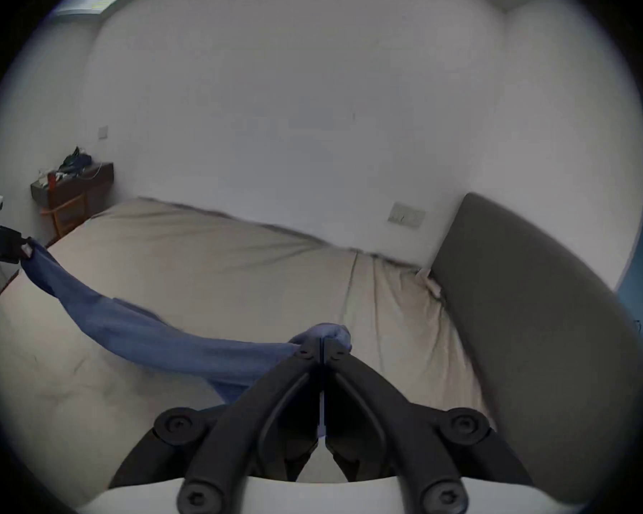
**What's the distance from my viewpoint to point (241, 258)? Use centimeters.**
76.3

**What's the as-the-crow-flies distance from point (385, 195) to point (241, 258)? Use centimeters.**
69.6

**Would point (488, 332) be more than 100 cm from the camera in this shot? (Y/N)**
N

